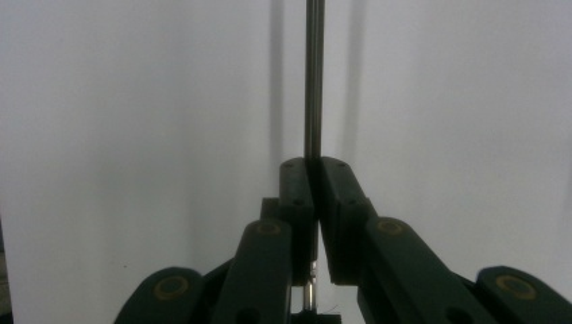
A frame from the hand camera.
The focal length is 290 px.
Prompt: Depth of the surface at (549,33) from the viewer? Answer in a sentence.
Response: Seen from the camera, the surface at (549,33) lies at a depth of 134 millimetres.

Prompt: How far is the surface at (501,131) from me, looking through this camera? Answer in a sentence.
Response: From the lens, the surface at (501,131) is about 144 millimetres away.

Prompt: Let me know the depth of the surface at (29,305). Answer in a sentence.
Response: The distance from the camera to the surface at (29,305) is 164 millimetres.

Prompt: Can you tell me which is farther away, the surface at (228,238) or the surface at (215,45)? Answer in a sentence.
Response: Of the surface at (228,238) and the surface at (215,45), the one with the larger depth is the surface at (228,238).

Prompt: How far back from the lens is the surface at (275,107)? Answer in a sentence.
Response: The distance between the lens and the surface at (275,107) is 140 millimetres.

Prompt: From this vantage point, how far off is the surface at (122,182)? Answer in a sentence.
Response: The surface at (122,182) appears at a camera distance of 148 millimetres.

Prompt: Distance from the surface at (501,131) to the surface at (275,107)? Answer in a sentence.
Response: The Euclidean distance from the surface at (275,107) to the surface at (501,131) measures 112 millimetres.

